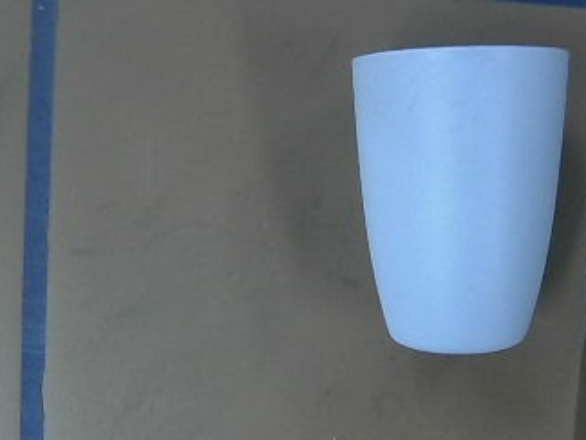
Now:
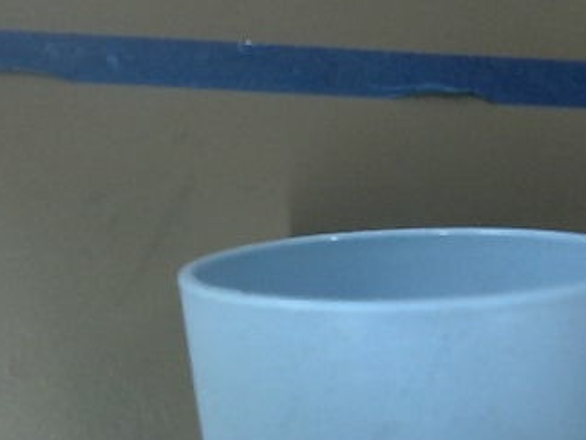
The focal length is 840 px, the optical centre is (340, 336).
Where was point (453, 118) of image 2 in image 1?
[477, 7]
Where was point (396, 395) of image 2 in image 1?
[459, 88]
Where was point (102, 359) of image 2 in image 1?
[286, 132]
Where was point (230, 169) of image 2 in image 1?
[359, 31]
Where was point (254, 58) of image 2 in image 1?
out of view
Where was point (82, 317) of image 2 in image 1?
[277, 109]
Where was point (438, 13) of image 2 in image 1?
out of view
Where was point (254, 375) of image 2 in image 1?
[395, 90]
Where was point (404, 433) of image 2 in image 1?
[461, 106]
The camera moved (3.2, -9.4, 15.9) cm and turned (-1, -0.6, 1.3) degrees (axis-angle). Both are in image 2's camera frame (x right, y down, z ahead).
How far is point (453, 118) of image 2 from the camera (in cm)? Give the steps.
Same point in image 1: (477, 7)
Lens distortion: small
Corrected for the turn = (477, 7) rotated by (1, 0.6, -1.3) degrees = (479, -14)
Parallax in y = -14 - 118 = -132 px
Pixels from centre = -14 - 336 = -350 px
Depth = (focal length * move down - pixels from centre * move ahead) / parallax = (840 * (-9.4) - (-350) * 15.9) / (-132) = (-7896 - (-5565)) / (-132) = -2331 / (-132) = 17.7 cm
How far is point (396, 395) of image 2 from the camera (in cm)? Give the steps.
Same point in image 1: (459, 88)
Lens distortion: small
Corrected for the turn = (459, 88) rotated by (1, 0.6, -1.3) degrees = (463, 69)
Parallax in y = 69 - 395 = -326 px
Pixels from centre = 69 - 336 = -267 px
Depth = (focal length * move down - pixels from centre * move ahead) / parallax = (840 * (-9.4) - (-267) * 15.9) / (-326) = (-7896 - (-4245.3)) / (-326) = -3650.7 / (-326) = 11.2 cm
